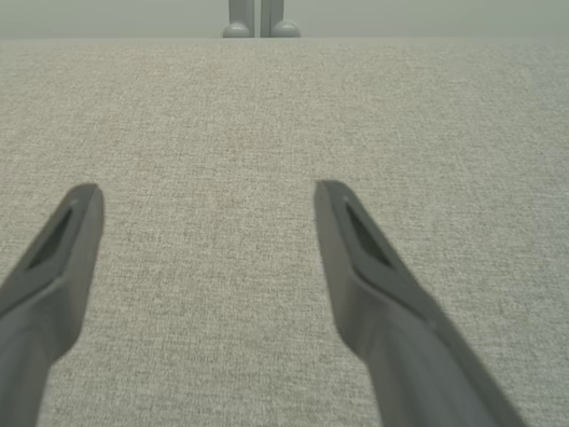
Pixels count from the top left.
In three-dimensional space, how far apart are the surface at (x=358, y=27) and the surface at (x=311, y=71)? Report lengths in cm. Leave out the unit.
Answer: 41.1
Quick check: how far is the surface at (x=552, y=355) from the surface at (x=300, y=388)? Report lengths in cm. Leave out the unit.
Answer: 10.1
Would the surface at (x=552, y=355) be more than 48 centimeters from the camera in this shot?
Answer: no
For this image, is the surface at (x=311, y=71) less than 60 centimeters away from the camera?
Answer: yes
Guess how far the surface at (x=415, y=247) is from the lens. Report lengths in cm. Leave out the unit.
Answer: 26.6
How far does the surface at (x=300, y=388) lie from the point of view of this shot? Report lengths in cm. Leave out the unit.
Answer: 21.3
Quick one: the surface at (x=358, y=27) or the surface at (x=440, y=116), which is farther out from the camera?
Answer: surface at (x=358, y=27)
